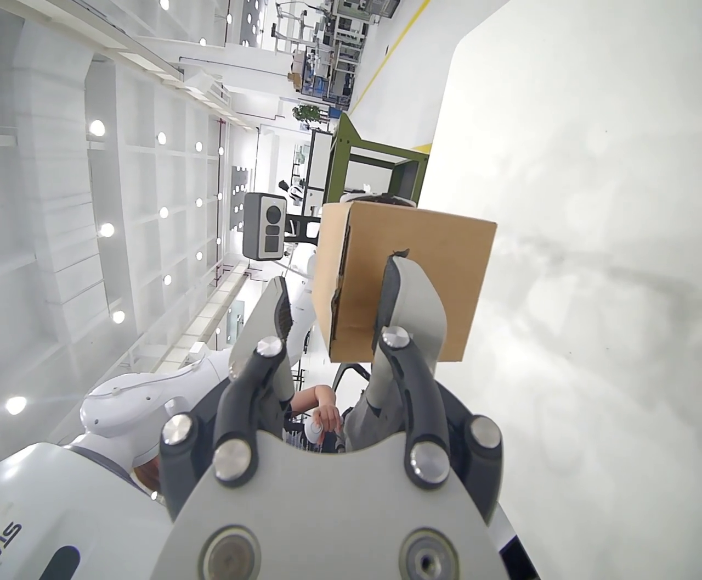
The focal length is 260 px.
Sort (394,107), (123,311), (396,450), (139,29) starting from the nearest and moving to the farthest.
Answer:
(396,450), (394,107), (139,29), (123,311)

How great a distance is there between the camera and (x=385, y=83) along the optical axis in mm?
2384

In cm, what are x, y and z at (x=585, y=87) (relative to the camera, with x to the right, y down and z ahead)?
(23.0, -18.0, 23.0)

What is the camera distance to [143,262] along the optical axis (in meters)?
4.13

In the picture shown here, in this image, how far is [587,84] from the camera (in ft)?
0.75

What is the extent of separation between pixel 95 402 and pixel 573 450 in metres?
0.61

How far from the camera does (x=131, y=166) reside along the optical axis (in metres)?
3.71

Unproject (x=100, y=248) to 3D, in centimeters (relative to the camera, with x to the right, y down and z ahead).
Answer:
(-361.4, -36.3, 354.9)

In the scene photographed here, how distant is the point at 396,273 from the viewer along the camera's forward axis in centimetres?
10.2

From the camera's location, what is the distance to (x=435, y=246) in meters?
0.14

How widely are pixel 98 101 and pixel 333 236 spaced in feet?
16.84

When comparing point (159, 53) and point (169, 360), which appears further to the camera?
point (169, 360)

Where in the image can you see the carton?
(430, 271)

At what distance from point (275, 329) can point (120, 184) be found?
193.17 inches

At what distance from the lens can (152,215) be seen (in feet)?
13.76

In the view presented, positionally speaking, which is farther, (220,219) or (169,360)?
(220,219)

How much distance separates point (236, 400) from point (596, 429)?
0.925 ft

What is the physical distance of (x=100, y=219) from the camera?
348.7 centimetres
